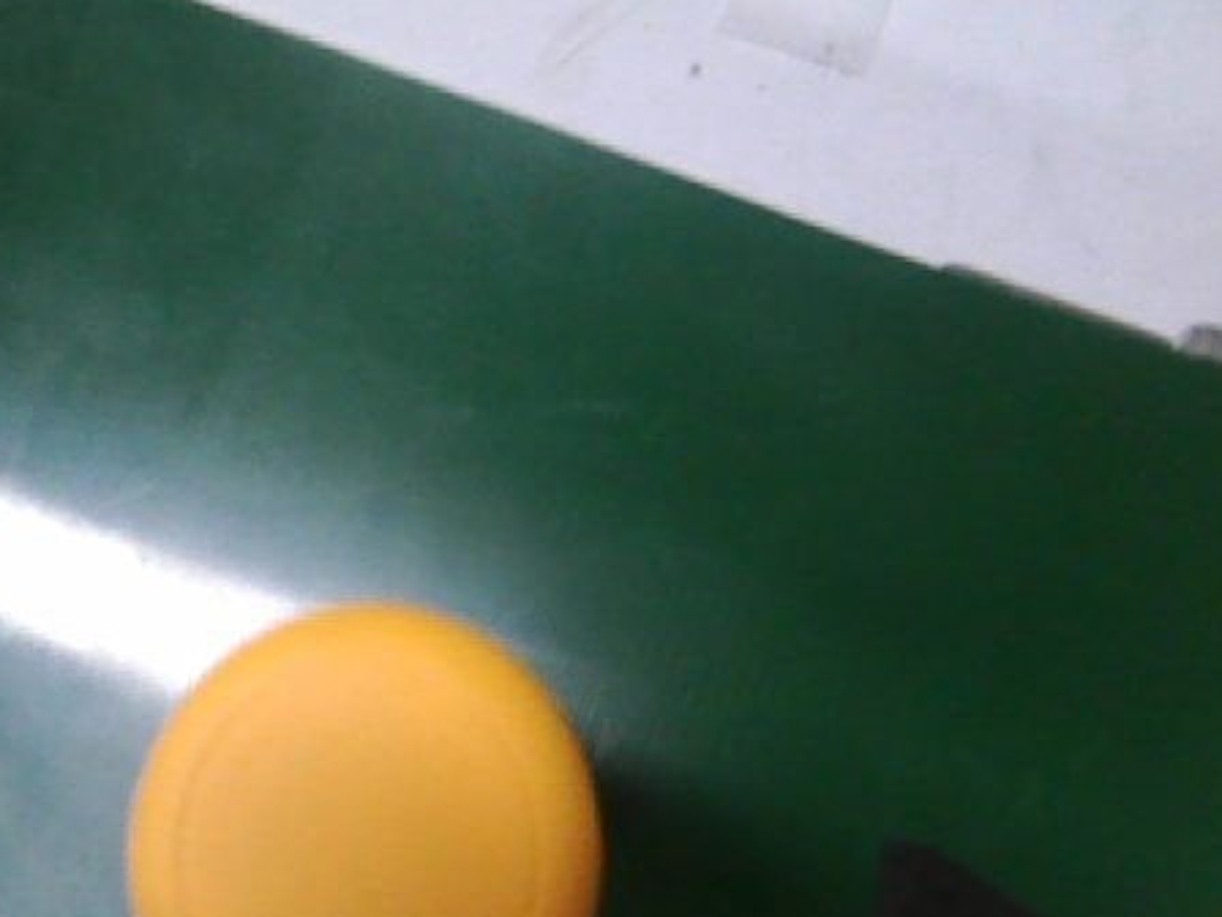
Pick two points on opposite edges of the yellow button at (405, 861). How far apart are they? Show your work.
True size ≈ 4.2 cm
Opposite edges: (132, 861), (598, 861)
Size in the image = 598 - 132 = 466 px
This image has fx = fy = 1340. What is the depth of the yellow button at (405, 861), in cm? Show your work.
Depth = focal length * true size / size in the image = 1340 * 4.2 / 466 = 12.1 cm
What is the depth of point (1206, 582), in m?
0.178
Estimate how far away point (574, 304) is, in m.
0.189
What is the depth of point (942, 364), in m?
0.184
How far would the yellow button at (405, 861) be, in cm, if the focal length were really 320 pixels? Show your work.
Depth = focal length * true size / size in the image = 320 * 4.2 / 466 = 2.9 cm
